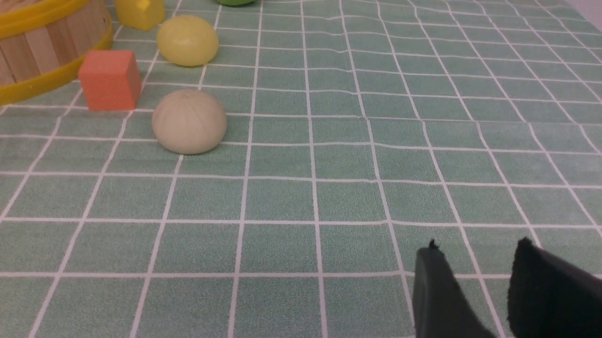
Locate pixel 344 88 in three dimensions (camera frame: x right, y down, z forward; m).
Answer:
(0.033, -0.083, 0.399)

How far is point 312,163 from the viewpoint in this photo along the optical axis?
1.044 feet

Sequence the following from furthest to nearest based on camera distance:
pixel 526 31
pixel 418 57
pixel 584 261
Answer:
pixel 526 31 > pixel 418 57 > pixel 584 261

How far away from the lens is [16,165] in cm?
29.8

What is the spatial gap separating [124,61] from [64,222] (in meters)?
0.141

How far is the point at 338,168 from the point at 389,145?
0.051 meters

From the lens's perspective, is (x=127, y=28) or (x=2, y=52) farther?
(x=127, y=28)

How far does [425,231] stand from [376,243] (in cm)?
3.5

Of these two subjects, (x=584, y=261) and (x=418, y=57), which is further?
(x=418, y=57)

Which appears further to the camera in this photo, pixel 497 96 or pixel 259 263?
pixel 497 96

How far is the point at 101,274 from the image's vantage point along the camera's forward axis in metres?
0.239

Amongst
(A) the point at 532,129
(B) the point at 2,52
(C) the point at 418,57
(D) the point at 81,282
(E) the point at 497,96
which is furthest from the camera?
(C) the point at 418,57

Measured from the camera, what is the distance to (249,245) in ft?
0.849

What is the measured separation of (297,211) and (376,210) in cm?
5.3

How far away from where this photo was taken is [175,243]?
25.7 centimetres

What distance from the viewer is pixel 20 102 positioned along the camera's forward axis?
0.353m

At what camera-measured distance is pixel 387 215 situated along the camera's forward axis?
282 millimetres

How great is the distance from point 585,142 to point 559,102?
0.061m

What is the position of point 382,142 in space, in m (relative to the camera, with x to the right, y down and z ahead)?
(0.058, -0.027, 0.340)

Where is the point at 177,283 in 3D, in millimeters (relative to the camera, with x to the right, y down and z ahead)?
(-74, 59, 237)

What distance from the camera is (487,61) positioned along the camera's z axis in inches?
17.79

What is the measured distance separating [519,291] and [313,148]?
0.233 m

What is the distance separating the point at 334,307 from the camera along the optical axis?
0.758 ft
